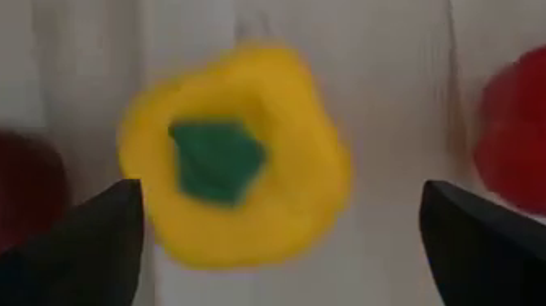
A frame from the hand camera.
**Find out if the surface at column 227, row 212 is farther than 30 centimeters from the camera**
no

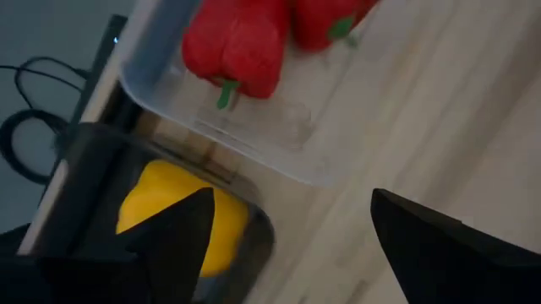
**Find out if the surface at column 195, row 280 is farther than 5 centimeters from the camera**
yes

